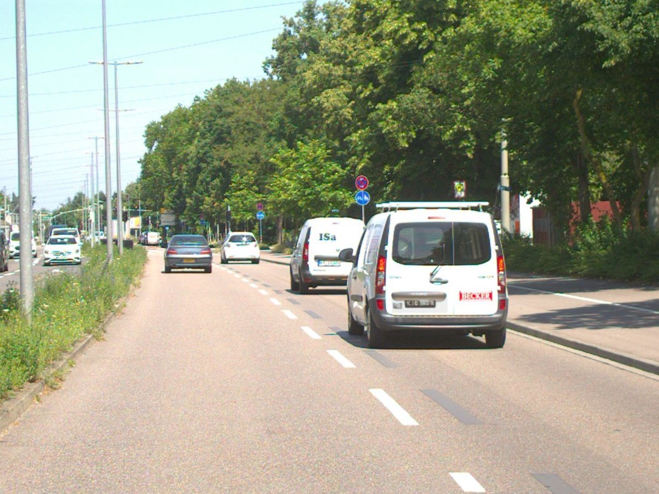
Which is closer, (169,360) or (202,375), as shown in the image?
(202,375)

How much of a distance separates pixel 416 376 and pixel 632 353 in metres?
3.40

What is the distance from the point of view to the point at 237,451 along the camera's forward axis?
507 inches

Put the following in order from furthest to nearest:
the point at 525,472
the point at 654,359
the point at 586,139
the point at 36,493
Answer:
1. the point at 586,139
2. the point at 654,359
3. the point at 525,472
4. the point at 36,493

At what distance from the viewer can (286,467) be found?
11.9 metres

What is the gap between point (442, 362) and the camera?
21.5 metres

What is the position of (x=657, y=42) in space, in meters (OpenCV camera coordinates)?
(6.29, -3.88, 36.25)

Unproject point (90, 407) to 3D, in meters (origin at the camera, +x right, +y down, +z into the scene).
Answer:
(-2.04, 1.36, 15.94)

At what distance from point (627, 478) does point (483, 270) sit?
11.5 meters

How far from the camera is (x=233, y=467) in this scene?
39.0 ft

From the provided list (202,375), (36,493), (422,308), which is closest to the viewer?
(36,493)

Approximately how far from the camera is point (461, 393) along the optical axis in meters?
17.4

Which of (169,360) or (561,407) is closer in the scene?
(561,407)

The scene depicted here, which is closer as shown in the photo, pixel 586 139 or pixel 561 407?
pixel 561 407

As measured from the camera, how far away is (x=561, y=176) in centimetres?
5398

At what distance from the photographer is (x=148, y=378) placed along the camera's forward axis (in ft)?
62.8

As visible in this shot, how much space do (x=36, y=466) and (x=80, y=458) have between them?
456 millimetres

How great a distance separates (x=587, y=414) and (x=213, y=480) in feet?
16.0

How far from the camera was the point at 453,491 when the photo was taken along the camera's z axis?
11.1m

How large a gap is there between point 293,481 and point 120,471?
117cm

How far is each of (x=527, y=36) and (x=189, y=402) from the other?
33.1 meters

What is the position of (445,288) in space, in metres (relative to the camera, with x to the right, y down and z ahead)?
(1.40, 0.50, 22.84)

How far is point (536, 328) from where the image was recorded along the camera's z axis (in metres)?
28.0
